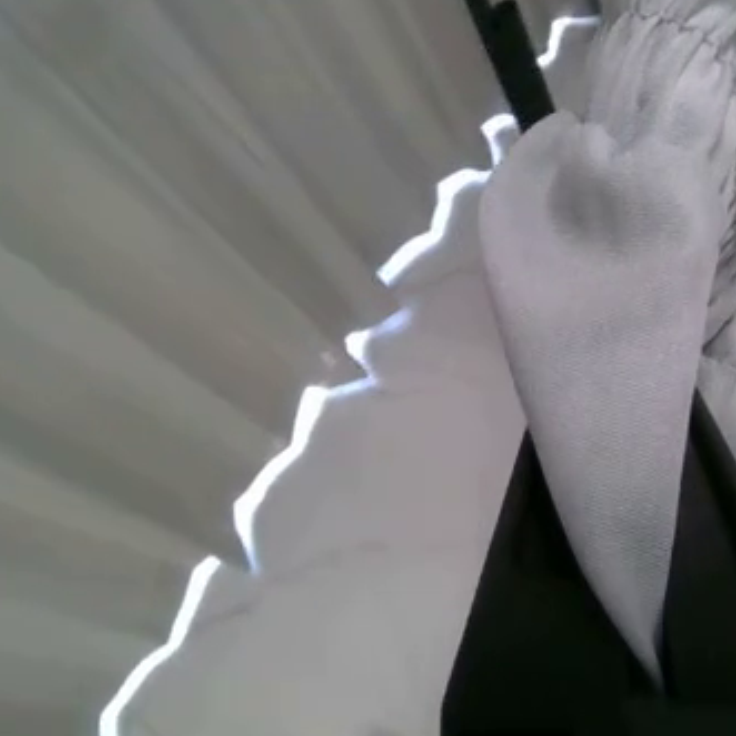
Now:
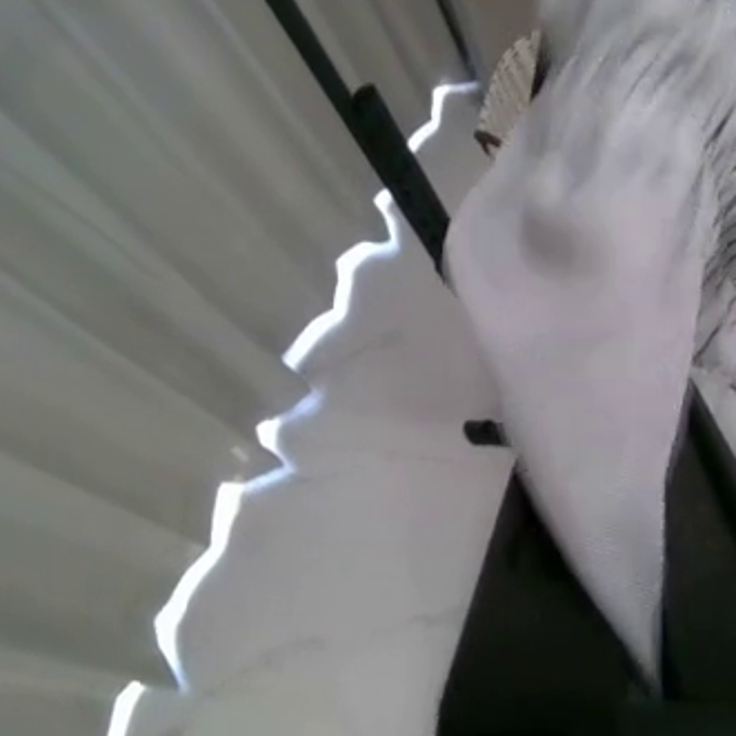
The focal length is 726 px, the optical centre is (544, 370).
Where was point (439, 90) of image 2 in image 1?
[558, 21]
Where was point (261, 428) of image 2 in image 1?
[350, 338]
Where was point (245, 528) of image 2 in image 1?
[324, 431]
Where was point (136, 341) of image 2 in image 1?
[245, 237]
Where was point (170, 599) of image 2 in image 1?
[249, 487]
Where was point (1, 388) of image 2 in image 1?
[122, 265]
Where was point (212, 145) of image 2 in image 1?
[335, 53]
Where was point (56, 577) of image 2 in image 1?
[153, 449]
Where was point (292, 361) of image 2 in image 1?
[386, 277]
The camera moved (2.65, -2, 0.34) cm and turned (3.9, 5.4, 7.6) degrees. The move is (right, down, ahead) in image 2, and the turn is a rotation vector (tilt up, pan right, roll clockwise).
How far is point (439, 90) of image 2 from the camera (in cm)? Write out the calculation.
In image 1: (558, 21)
Lens distortion: small
With the camera's turn undone = (558, 21) rotated by (-3.9, -5.4, -7.6) degrees = (448, 84)
Disparity in x = 448 - 439 = 9 px, too small to triangulate
Depth by eye ~ 192.5 cm
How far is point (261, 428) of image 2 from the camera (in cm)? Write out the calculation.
In image 1: (350, 338)
Lens distortion: small
With the camera's turn undone = (350, 338) rotated by (-3.9, -5.4, -7.6) degrees = (275, 418)
Disparity in x = 275 - 261 = 14 px
Pixels from centre = 275 - 544 = -269 px
Depth = (focal length * move right - pixels from centre * move ahead) / disparity = (726 * 2.65 - (-269) * 0.34) / 14 = (1923.9 - (-91.46)) / 14 = 2015.36 / 14 = 144.0 cm
